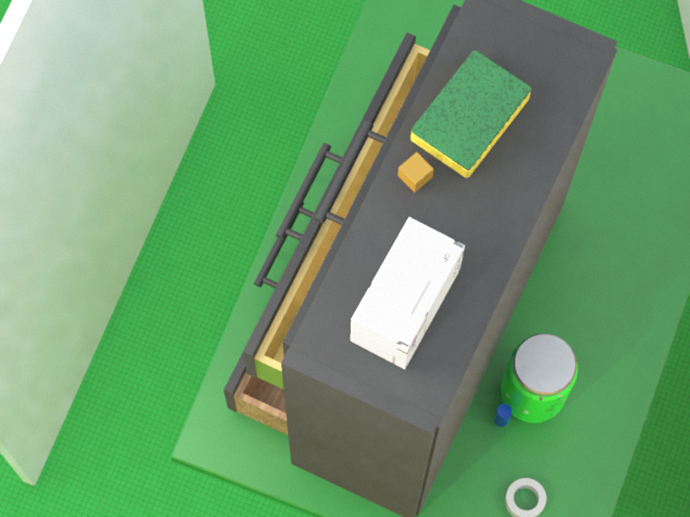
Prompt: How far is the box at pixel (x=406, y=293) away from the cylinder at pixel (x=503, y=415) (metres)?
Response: about 0.5 m

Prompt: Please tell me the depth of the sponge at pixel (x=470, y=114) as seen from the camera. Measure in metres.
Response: about 1.9 m

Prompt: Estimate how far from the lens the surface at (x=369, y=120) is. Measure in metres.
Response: about 2.1 m

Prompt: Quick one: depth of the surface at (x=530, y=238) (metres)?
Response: about 1.9 m

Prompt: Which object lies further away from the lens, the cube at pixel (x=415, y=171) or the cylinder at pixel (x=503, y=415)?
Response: the cylinder

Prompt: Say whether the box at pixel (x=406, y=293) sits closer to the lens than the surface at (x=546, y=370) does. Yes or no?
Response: yes

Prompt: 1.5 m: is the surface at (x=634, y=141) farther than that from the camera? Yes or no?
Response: yes

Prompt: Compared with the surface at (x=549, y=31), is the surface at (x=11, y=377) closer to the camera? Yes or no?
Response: no

